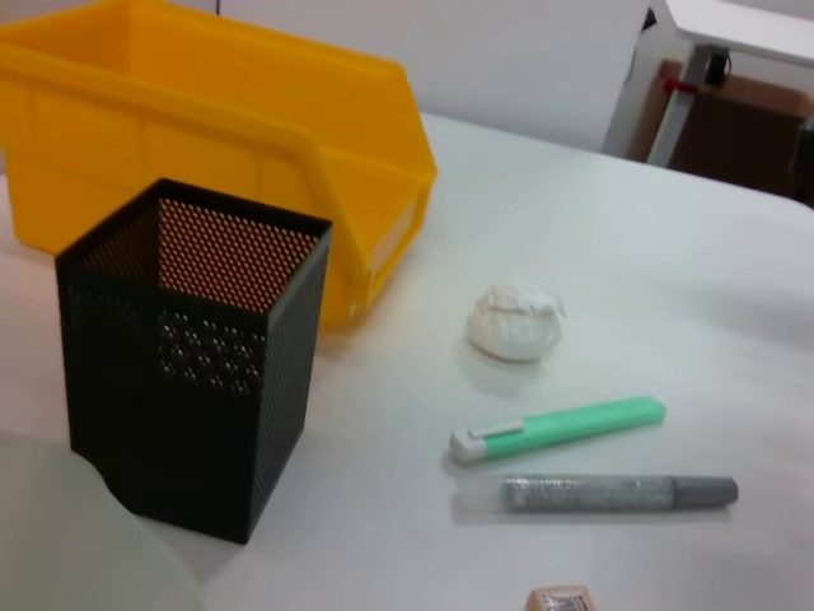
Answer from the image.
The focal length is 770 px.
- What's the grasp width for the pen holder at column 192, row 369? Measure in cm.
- 9.4 centimeters
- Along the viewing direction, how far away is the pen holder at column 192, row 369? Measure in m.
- 0.255 meters
